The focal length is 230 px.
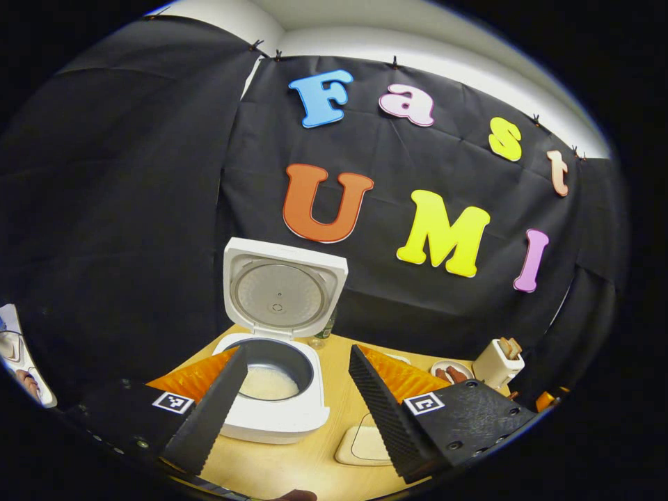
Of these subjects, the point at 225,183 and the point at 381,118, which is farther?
the point at 225,183

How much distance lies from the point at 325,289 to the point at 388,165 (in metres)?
0.548

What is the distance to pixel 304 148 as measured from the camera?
71.3cm

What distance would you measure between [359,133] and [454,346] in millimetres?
1035

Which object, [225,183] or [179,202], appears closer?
[179,202]

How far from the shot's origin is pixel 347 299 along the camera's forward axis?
0.792 metres

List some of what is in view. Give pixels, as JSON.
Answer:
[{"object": "white rice cooker", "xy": [273, 417]}]

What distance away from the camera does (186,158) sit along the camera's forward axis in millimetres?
564

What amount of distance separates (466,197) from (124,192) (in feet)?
3.731

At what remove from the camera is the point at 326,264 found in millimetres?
378

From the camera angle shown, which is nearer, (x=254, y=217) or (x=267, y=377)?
(x=267, y=377)

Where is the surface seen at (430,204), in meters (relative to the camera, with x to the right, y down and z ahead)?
(0.340, -0.182, 0.712)

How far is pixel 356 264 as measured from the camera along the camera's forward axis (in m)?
0.778

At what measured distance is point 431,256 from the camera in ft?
2.458

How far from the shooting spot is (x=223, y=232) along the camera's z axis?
790mm

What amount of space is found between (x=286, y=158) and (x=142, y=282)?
28.24 inches

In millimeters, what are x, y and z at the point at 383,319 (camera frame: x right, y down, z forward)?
(191, 295, 793)

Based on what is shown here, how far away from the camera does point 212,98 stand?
536mm
